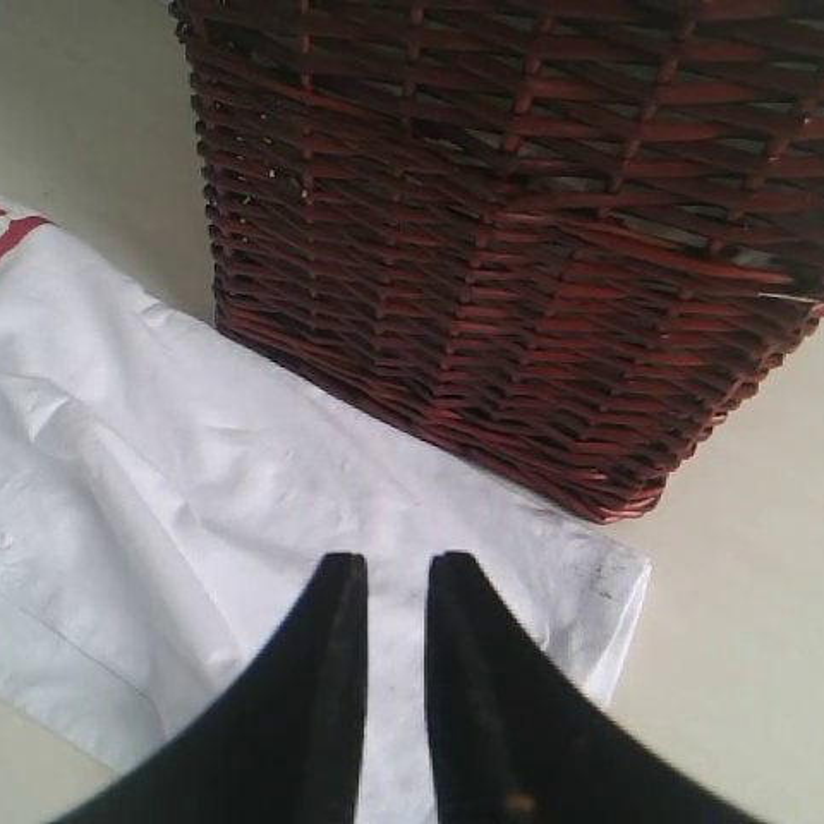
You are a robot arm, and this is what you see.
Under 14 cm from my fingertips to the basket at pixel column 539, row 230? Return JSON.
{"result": false}
